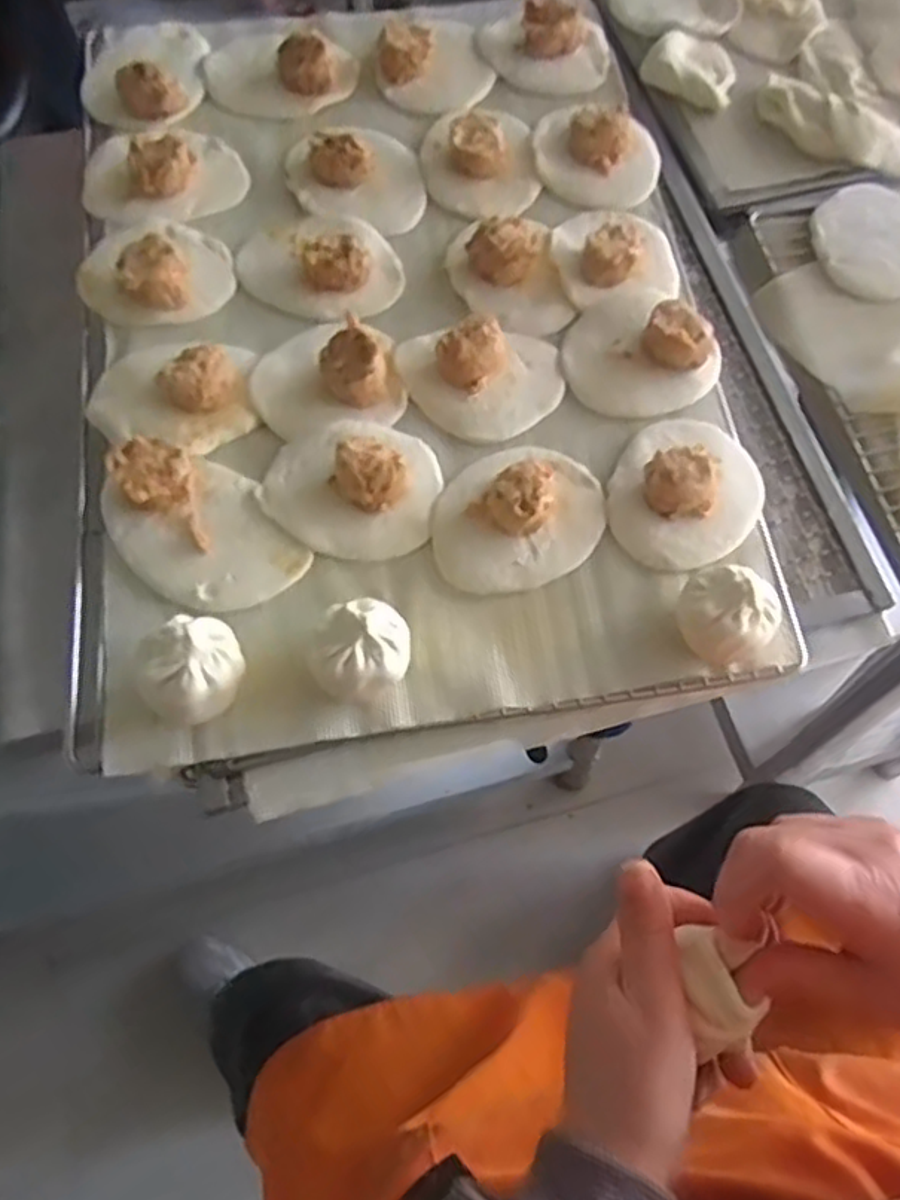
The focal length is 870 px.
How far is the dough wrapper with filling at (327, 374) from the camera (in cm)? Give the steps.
Endpoints: (249, 394), (397, 372)
Actual size ≈ 9.0 cm
Apparent size = √((397 - 249)² + (394 - 372)²) = 150 px
Depth = focal length · actual size / apparent size = 870 · 9.0 / 150 = 52.2 cm
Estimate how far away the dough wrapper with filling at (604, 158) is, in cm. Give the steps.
Endpoints: (534, 157), (660, 157)
Actual size ≈ 8.9 cm
Apparent size = 660 - 534 = 126 px
Depth = focal length · actual size / apparent size = 870 · 8.9 / 126 = 61.5 cm
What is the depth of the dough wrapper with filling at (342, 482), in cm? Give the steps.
Endpoints: (261, 489), (442, 489)
Actual size ≈ 10.3 cm
Apparent size = 442 - 261 = 181 px
Depth = focal length · actual size / apparent size = 870 · 10.3 / 181 = 49.5 cm
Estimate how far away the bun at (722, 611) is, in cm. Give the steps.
Endpoints: (727, 563), (727, 671)
Actual size ≈ 5.8 cm
Apparent size = 671 - 563 = 108 px
Depth = focal length · actual size / apparent size = 870 · 5.8 / 108 = 46.7 cm
